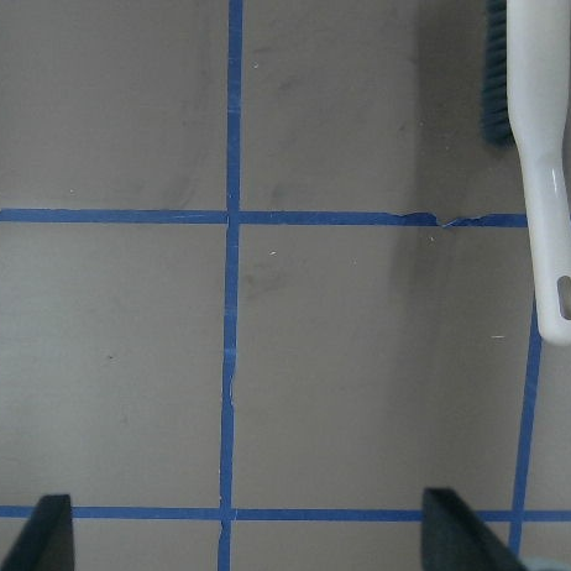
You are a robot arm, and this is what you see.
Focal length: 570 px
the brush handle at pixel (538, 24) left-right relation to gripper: right
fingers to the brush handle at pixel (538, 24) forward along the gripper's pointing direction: 219 millimetres
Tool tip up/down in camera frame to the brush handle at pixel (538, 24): up
